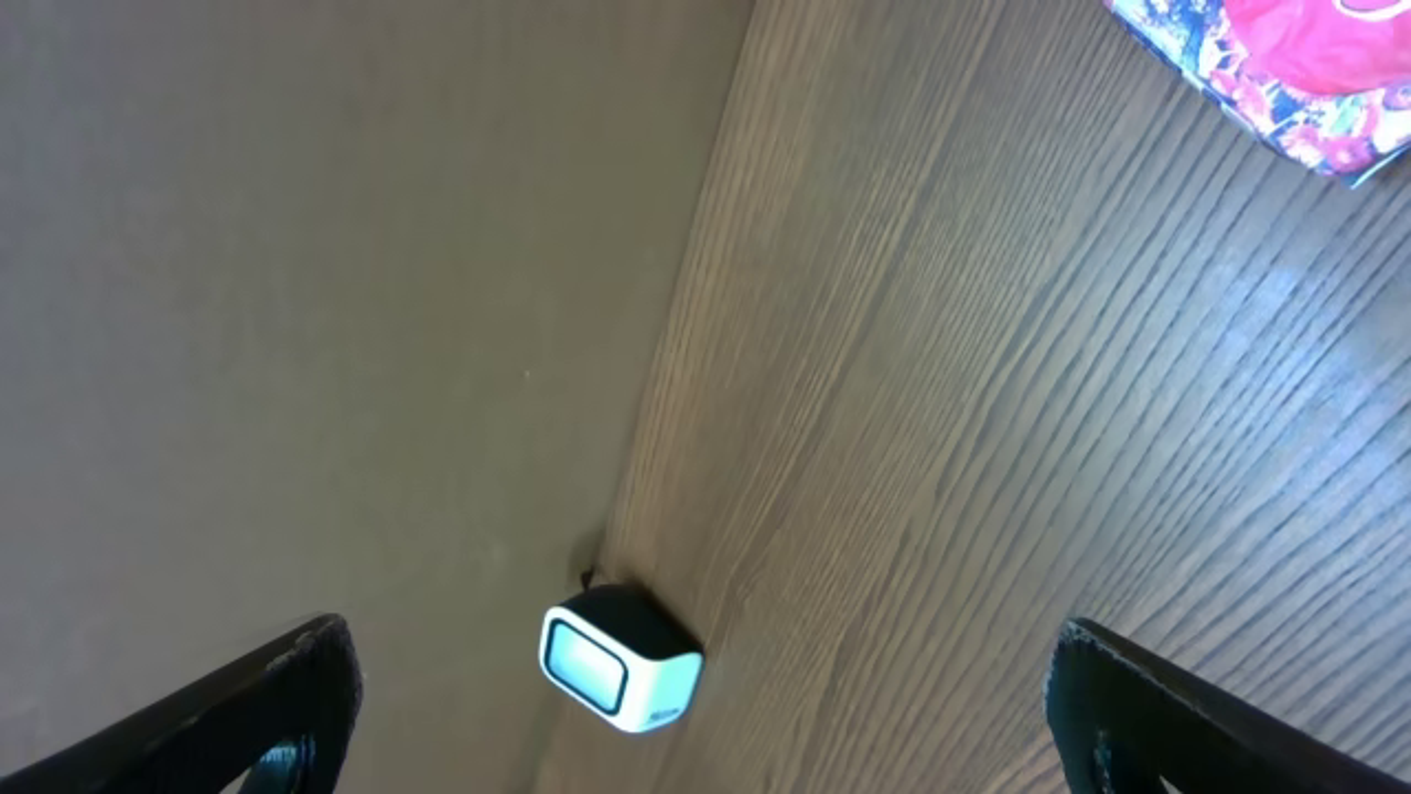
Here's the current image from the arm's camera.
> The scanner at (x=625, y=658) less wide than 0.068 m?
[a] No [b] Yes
[a]
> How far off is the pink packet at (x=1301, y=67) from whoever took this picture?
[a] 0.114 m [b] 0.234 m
[b]
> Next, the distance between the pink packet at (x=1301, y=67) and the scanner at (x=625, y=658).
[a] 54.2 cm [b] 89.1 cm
[a]
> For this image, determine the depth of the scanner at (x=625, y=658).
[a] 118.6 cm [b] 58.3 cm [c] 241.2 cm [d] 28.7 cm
[b]
